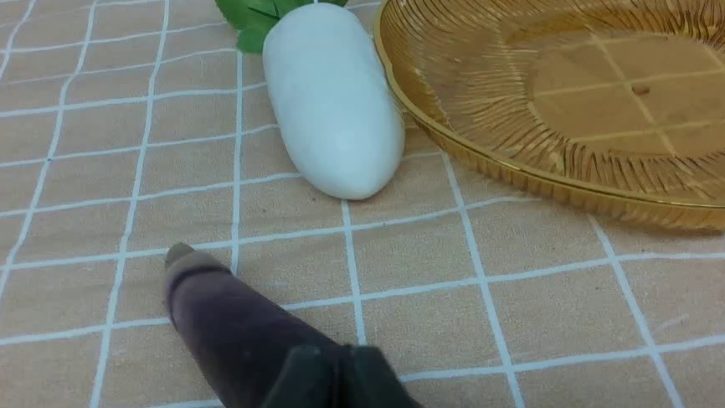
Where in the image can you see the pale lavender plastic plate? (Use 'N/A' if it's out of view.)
N/A
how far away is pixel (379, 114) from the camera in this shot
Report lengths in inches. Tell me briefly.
Estimated at 12.1 in.
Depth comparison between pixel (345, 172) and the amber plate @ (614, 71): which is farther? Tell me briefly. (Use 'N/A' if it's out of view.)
I'd go with the amber plate @ (614, 71).
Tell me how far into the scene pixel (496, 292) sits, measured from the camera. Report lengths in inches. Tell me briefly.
Depth: 10.9 in.
